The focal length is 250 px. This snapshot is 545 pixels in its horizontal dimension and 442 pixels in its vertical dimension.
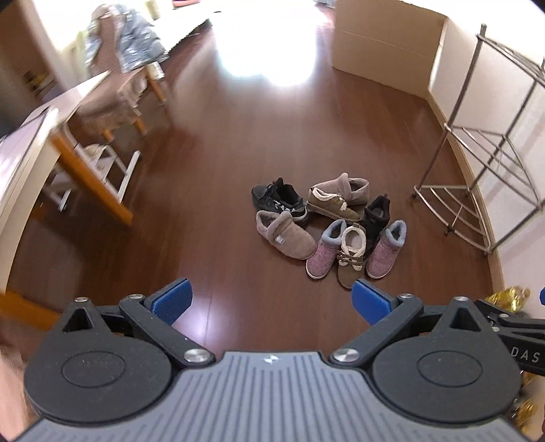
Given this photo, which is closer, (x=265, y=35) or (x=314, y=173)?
(x=314, y=173)

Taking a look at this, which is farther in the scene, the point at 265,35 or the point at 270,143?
the point at 265,35

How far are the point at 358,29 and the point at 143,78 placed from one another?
1.566 m

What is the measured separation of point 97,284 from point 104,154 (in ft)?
2.288

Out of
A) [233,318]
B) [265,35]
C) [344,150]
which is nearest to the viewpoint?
[233,318]

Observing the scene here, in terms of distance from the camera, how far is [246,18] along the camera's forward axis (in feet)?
8.818

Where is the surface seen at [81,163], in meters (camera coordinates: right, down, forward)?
(-0.803, -0.244, 0.815)

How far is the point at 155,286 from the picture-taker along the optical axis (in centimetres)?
98.9

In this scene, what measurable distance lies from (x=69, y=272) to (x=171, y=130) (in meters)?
1.102

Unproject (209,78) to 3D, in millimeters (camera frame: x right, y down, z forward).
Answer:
(-519, -1189, 1790)

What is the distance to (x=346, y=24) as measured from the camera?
1.345 metres

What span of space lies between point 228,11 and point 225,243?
4291mm

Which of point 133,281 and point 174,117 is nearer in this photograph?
point 133,281

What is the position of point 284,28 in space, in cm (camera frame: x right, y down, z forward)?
(14.4, -225.6, 229.4)

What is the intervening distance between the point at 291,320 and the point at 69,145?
114.5 centimetres

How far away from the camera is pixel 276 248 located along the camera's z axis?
1.025 metres

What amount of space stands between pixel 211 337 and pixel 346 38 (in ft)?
6.752

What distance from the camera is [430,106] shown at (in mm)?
1410

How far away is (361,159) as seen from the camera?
1.211 metres

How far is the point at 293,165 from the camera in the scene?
1229 millimetres

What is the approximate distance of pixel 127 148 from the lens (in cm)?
147.2

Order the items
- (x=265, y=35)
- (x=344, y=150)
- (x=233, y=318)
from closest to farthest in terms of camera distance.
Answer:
1. (x=233, y=318)
2. (x=344, y=150)
3. (x=265, y=35)

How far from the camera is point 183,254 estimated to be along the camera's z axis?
105.1 centimetres
